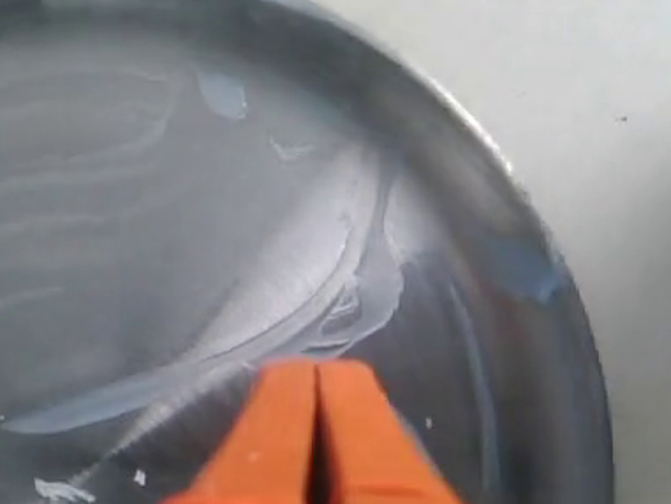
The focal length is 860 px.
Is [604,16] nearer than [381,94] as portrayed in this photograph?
No

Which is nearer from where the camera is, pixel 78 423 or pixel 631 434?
pixel 78 423

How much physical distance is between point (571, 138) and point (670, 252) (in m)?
0.043

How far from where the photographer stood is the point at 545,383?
0.239m

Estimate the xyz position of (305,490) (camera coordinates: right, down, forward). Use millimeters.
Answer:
(-3, 25, 93)

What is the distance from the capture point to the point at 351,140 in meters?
0.237

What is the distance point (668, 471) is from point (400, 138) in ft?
0.386

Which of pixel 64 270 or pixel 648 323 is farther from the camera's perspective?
pixel 648 323

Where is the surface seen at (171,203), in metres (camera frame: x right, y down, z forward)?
(-0.044, -0.013, 0.230)

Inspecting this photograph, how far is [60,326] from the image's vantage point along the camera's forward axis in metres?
0.223

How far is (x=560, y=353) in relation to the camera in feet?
0.782

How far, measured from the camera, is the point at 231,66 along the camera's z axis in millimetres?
232

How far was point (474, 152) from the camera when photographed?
233 mm

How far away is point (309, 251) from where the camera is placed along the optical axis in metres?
0.236

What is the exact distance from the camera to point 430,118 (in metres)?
0.232

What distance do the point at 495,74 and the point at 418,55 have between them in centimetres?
2.3

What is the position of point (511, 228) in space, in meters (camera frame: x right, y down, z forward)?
(0.048, -0.007, 0.236)

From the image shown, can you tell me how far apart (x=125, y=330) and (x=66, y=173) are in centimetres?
4.4

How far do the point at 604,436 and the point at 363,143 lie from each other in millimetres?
101

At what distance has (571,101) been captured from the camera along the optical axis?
252 mm

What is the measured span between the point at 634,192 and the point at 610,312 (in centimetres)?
3.6
